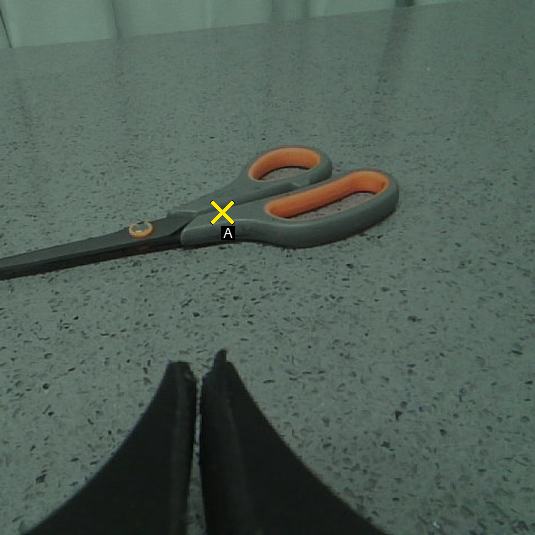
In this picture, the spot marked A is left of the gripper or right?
Right
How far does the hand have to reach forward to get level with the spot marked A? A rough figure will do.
~13 centimeters
